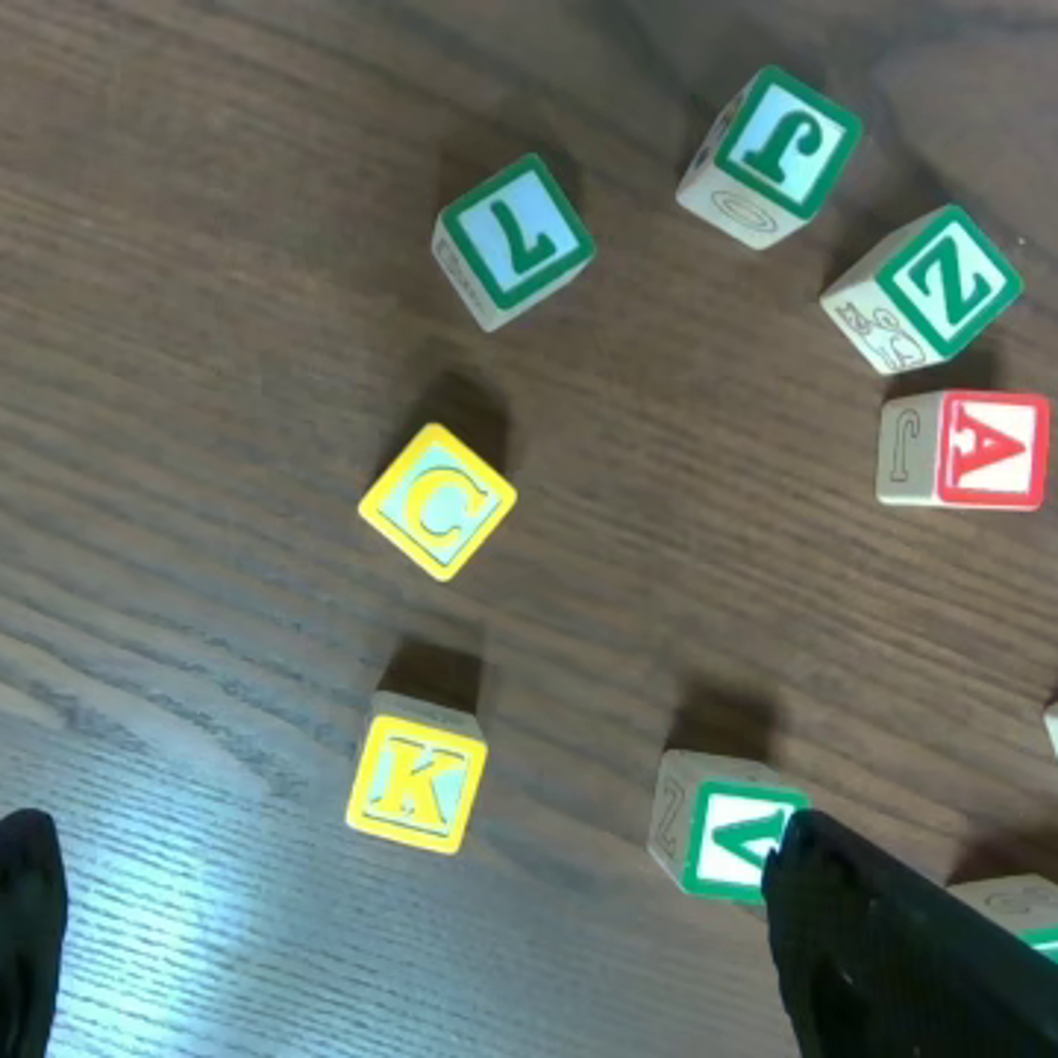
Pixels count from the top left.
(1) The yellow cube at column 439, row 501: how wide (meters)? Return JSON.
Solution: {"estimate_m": 0.030}
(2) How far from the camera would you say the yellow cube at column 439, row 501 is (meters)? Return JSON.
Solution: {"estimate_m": 0.240}
